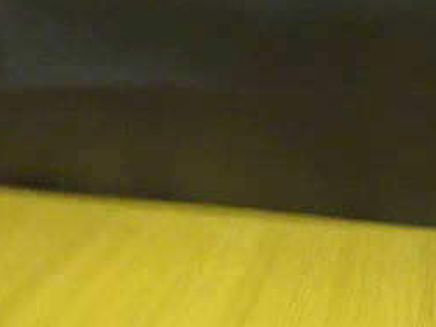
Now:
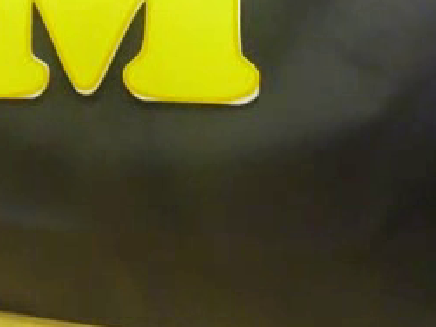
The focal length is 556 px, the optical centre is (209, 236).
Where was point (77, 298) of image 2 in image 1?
[233, 179]
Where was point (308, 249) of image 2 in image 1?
out of view
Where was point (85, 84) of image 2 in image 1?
out of view
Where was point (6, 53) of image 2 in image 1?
out of view
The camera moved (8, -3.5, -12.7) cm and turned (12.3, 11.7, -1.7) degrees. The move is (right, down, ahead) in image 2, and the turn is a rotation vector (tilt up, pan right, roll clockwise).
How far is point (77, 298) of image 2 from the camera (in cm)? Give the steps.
Match in image 1: (233, 179)
Lens distortion: too large to triangulate
Depth ≈ 72.9 cm
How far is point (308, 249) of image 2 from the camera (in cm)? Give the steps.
Match in image 1: out of view, so can't triangulate
Depth ≈ 65.4 cm
